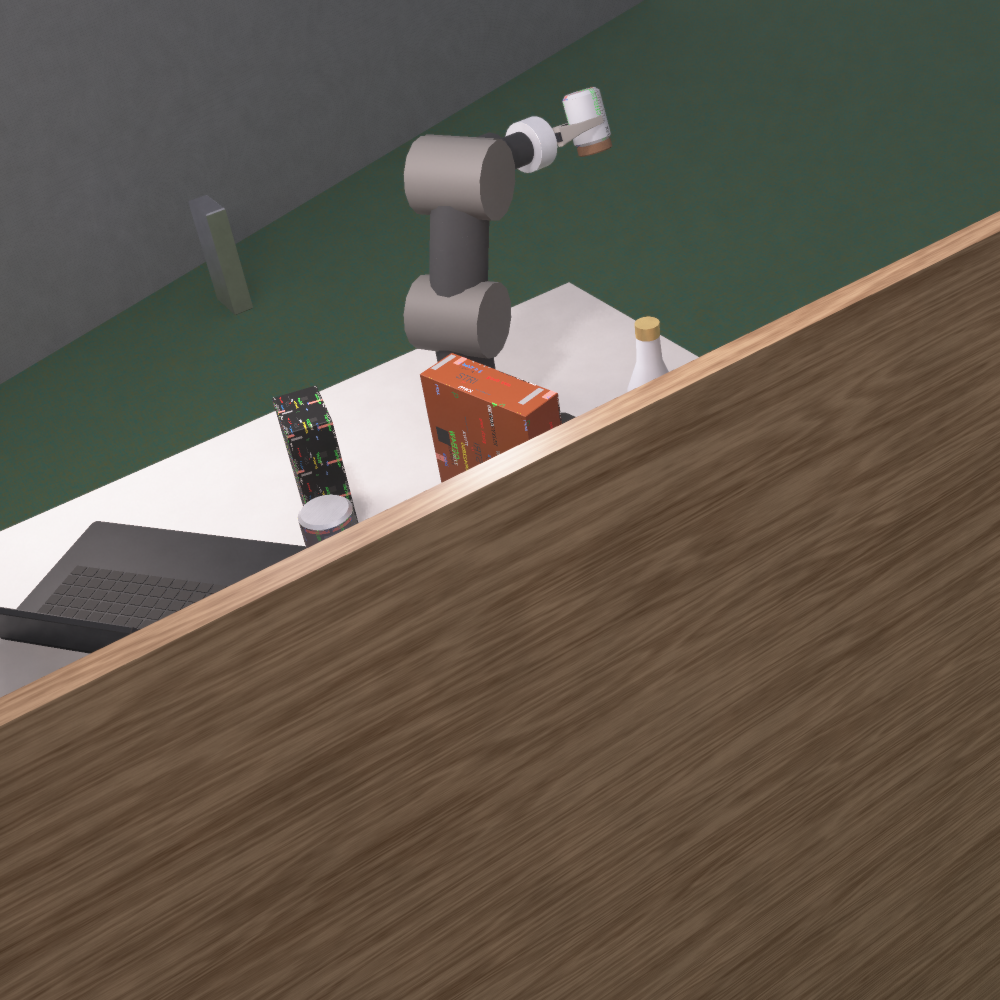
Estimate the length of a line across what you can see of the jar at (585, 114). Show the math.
True size ≈ 9.6 cm
Edges: (579, 91), (596, 152)
Apparent size = sqrt((596 - 579)^2 + (152 - 91)^2) = 63 px
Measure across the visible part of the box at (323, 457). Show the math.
True size ≈ 6.2 cm
Edges: (292, 467), (340, 453)
Apparent size = sqrt((340 - 292)^2 + (467 - 453)^2) = 50 px
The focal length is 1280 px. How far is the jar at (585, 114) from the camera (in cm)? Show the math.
Distance from the camera = focal length * true size / apparent size = 1280 * 9.6 / 63 = 195.0 cm
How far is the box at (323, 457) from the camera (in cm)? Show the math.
Distance from the camera = focal length * true size / apparent size = 1280 * 6.2 / 50 = 158.7 cm
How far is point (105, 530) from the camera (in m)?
1.723
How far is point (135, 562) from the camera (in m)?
1.658
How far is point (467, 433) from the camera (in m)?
1.560
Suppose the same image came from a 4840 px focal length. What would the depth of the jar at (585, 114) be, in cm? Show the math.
Distance from the camera = focal length * true size / apparent size = 4840 * 9.6 / 63 = 737.5 cm
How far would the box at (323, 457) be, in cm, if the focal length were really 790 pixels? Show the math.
Distance from the camera = focal length * true size / apparent size = 790 * 6.2 / 50 = 98.0 cm
